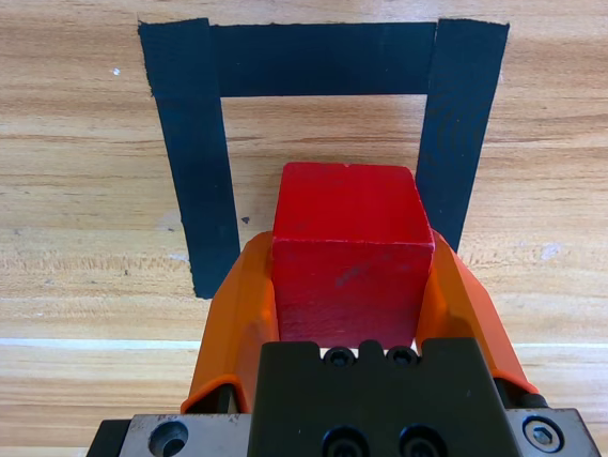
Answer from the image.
[request] Calculate the distance from the red cube at (346, 255) to the black tape square at (195, 174). In inches, please.
[reply] 2.6
[request] Tell me the distance from the viewpoint to the spot at pixel (155, 194). In inches, please.
[reply] 5.8
[request] Which one is closer to the lens, the red cube at (346, 255) or the black tape square at (195, 174), in this image?
[reply] red cube
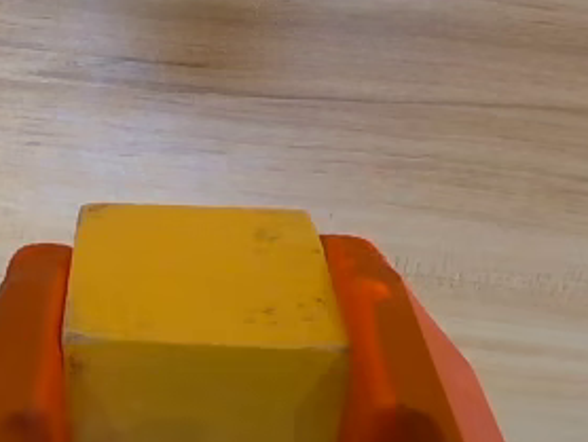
[request] Calculate the distance from the spot at pixel (436, 356) to the yellow cube at (206, 311). In inches, please.
[reply] 1.3
[request] Tell me the distance from the viewpoint to the yellow cube at (206, 311). In inches, please.
[reply] 4.7
[request] Which one is closer to the lens, the spot at pixel (436, 356) or the spot at pixel (185, 13), in this image?
[reply] spot at pixel (436, 356)
